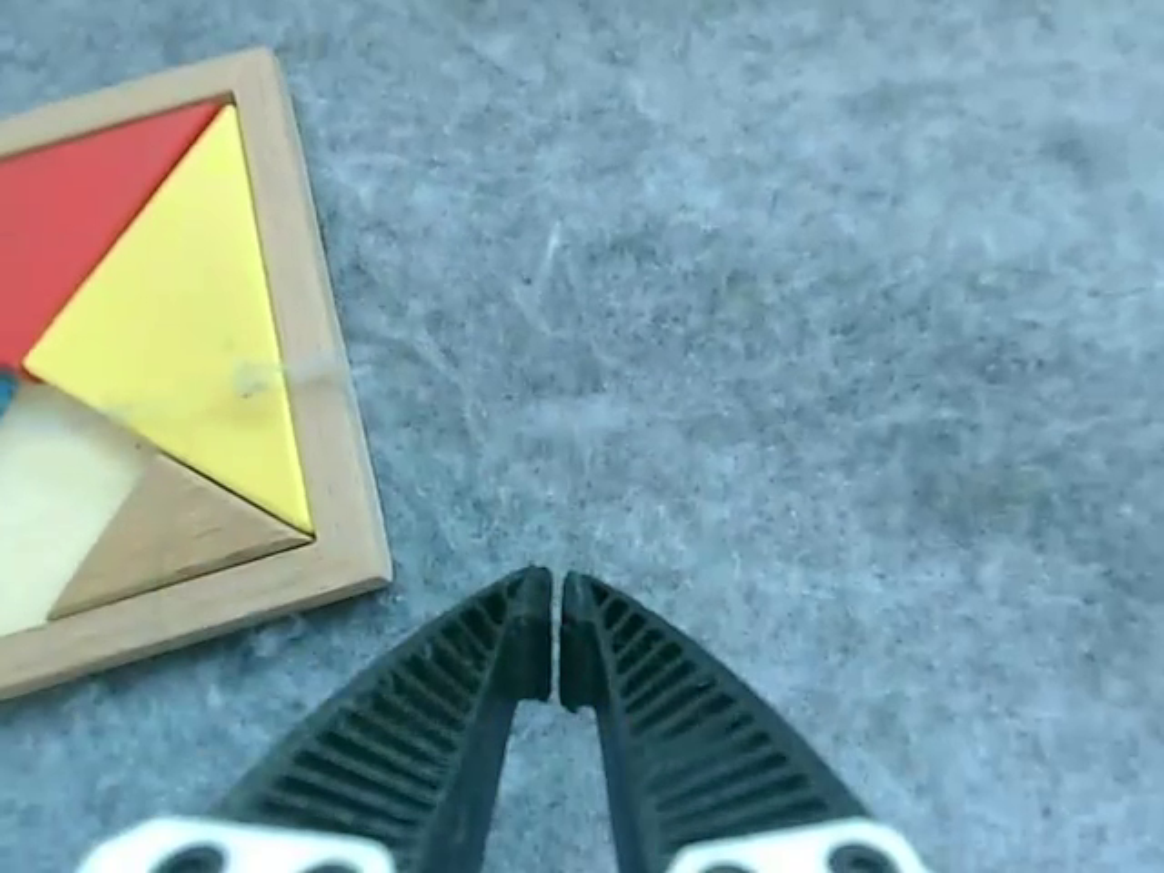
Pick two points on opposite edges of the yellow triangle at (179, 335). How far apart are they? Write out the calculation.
Actual size ≈ 4.7 cm
Edges: (25, 364), (271, 319)
Size in the image = √((271 − 25)² + (364 − 319)²) = 250 px
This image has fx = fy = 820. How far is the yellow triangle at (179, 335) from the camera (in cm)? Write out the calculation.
Depth = focal length × actual size / size in the image = 820 × 4.7 / 250 = 15.4 cm
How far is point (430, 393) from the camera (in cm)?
15.9
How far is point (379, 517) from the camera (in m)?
0.15
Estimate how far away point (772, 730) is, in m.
0.09
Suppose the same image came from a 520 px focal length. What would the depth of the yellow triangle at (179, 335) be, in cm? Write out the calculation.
Depth = focal length × actual size / size in the image = 520 × 4.7 / 250 = 9.8 cm
